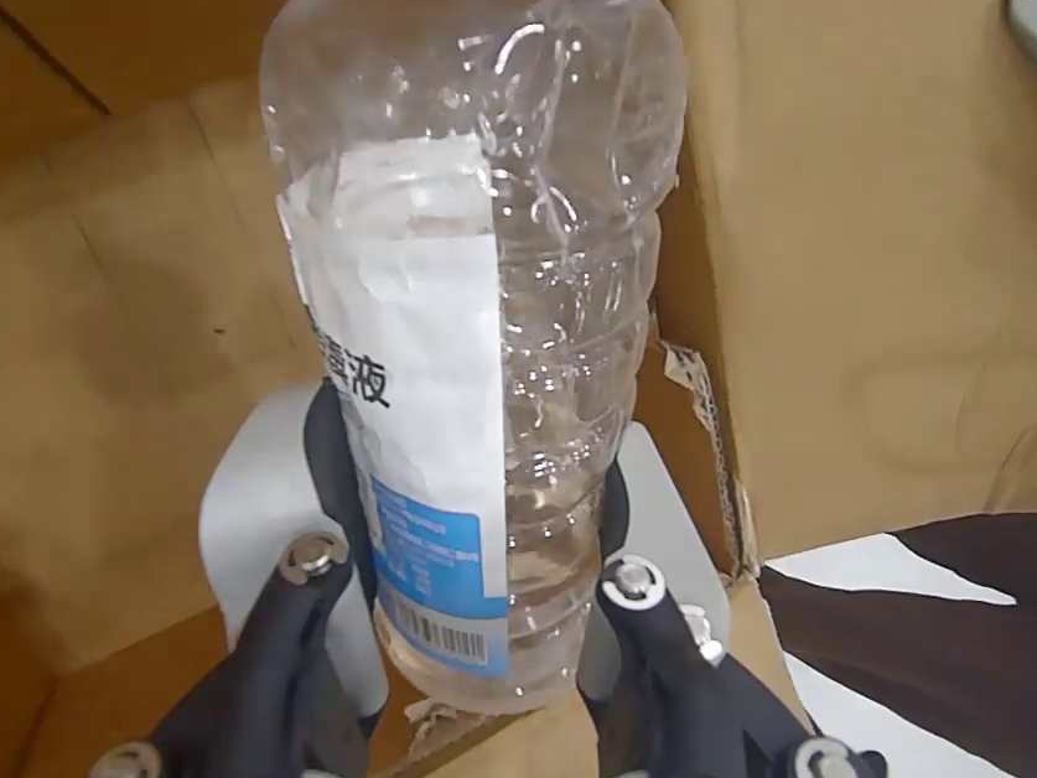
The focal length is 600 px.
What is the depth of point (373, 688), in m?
0.095
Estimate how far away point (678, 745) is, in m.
0.068
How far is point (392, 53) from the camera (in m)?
0.069
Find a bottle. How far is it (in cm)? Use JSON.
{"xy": [475, 89], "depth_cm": 7.0}
